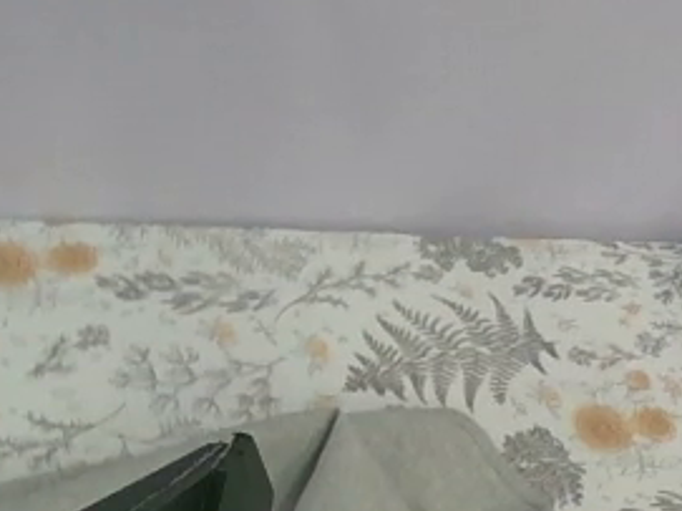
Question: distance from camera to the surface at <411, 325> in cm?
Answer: 73.6

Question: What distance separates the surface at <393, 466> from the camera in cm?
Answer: 65.0

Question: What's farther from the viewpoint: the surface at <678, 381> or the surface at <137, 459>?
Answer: surface at <678, 381>

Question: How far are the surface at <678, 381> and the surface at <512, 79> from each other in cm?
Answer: 24.2

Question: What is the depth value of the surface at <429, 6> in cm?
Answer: 66.7

